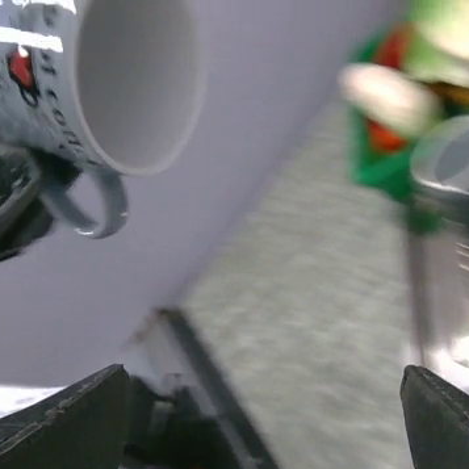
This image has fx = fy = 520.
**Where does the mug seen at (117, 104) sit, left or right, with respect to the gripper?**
left

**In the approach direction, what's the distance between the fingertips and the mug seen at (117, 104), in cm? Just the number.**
10.0

